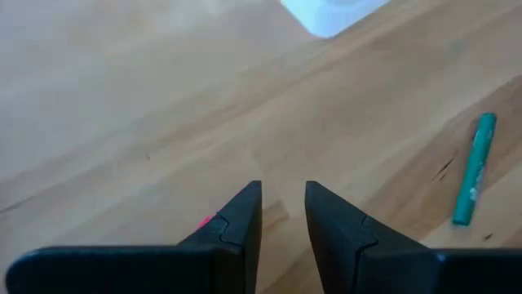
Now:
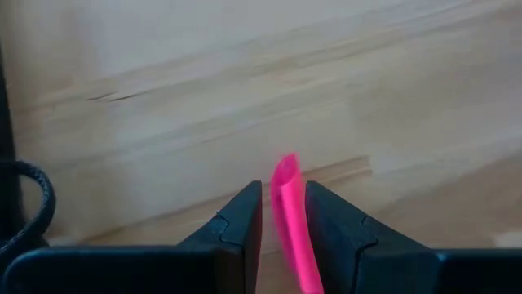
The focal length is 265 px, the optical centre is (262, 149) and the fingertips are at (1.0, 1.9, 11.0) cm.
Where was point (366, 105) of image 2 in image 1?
[270, 152]
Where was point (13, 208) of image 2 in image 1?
out of view
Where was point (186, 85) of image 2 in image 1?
[84, 176]
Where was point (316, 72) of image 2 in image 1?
[217, 132]
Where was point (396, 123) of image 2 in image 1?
[301, 163]
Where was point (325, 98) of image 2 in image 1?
[230, 154]
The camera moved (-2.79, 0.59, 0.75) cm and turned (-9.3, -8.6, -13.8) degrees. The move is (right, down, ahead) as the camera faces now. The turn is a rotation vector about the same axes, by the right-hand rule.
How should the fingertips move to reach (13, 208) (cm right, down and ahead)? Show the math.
Match in image 1: out of view, so can't triangulate
Estimated depth ≈ 11.8 cm
Right of the camera = (x - centre x) * depth / focal length = (13 - 262) * 11.8 / 265 = -11.1 cm
Down from the camera = (y - centre y) * depth / focal length = (208 - 149) * 11.8 / 265 = 2.6 cm
Offset = (right, down, depth) - fingertips = (-11.1, 2.6, 11.8) - (1.0, 1.9, 11.0) = (-12.1, 0.7, 0.8) cm
Is that point where the fingertips would close? no
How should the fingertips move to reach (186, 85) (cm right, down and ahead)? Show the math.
Match in image 1: (84, 176)
Lens distortion: small
Corrected for the turn = (84, 176) rotated by (9.3, 8.6, 13.8) degrees = (139, 97)
Disparity in x = 139 - 186 = -47 px
Pixels from centre = 139 - 262 = -123 px
Depth = (focal length * move right - pixels from centre * move ahead) / disparity = (265 * (-2.79) - (-123) * 0.75) / (-47) = (-739.35 - (-92.25)) / (-47) = -647.1 / (-47) = 13.8 cm
Right of the camera = (x - centre x) * depth / focal length = (186 - 262) * 13.8 / 265 = -4.0 cm
Down from the camera = (y - centre y) * depth / focal length = (85 - 149) * 13.8 / 265 = -3.3 cm
Offset = (right, down, depth) - fingertips = (-4.0, -3.3, 13.8) - (1.0, 1.9, 11.0) = (-5.0, -5.2, 2.8) cm
Is that point where the fingertips would close? no
